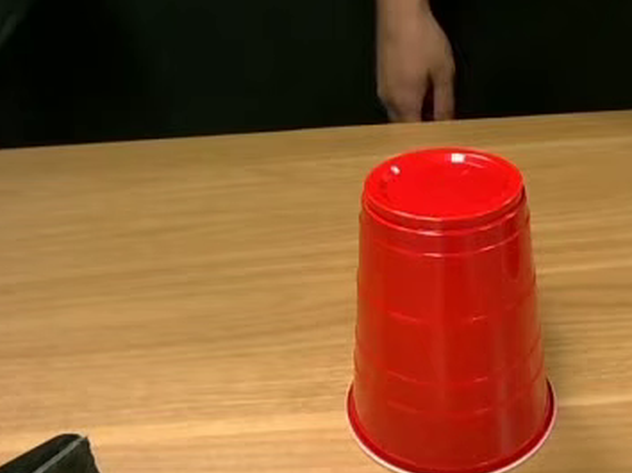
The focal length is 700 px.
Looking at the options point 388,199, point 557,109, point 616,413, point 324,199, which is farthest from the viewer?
point 557,109

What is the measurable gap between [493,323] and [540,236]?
0.212 m

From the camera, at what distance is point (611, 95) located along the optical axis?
2.048 ft

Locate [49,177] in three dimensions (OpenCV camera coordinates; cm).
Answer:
(-21.1, -4.7, 59.5)

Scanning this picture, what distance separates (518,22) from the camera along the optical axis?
617mm

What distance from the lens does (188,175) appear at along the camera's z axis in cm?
56.8

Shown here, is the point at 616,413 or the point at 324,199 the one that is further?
the point at 324,199

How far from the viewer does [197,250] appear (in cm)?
46.5

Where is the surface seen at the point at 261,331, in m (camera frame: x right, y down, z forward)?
(-0.028, 0.051, 0.385)

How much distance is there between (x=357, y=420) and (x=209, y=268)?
0.173 metres

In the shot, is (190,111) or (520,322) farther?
(190,111)

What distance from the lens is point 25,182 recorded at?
58.9 centimetres

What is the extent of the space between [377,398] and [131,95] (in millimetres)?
508

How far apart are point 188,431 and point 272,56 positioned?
43.2 cm

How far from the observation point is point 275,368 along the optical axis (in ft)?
1.169

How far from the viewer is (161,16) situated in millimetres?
662

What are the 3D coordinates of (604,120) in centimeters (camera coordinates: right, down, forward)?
(24.9, -10.1, 57.7)

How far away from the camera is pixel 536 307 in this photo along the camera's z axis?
25.9cm

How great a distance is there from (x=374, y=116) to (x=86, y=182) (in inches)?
10.77

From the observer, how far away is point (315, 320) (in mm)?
386

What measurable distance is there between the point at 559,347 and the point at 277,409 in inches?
5.59

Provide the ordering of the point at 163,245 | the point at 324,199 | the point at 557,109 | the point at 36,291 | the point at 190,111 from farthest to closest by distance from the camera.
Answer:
the point at 190,111 > the point at 557,109 > the point at 324,199 > the point at 163,245 > the point at 36,291

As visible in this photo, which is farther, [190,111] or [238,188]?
[190,111]
